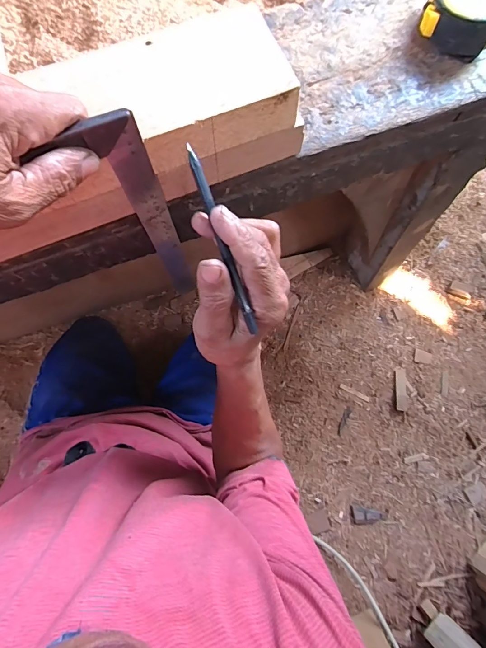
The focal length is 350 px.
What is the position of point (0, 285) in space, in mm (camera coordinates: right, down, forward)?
(-238, -37, 348)

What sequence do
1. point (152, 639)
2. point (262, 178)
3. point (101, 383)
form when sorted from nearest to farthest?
point (152, 639)
point (262, 178)
point (101, 383)

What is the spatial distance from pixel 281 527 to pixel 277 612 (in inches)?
3.99

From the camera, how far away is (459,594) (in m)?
0.682

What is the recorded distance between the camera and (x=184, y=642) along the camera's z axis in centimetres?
20.9

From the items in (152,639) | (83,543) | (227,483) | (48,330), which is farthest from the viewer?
(48,330)

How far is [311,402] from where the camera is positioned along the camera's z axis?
2.753 feet

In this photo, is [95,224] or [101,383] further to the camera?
[101,383]

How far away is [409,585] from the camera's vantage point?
2.255ft

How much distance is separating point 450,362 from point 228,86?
808mm

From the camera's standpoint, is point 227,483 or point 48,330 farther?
point 48,330

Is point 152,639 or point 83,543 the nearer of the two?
point 152,639

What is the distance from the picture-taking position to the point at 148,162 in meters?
0.264

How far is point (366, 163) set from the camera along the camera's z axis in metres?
0.379

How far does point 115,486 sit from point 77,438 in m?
0.173

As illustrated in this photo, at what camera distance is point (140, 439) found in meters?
0.513

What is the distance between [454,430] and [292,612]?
68.0 cm

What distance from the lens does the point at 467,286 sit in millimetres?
855

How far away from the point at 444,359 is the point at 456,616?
504 millimetres

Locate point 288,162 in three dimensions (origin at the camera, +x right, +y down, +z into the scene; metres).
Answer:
(0.043, -0.150, 0.330)

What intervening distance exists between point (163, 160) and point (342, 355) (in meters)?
0.695

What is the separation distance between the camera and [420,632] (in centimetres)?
66.7

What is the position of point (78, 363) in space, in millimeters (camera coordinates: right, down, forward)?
(-297, 72, 641)
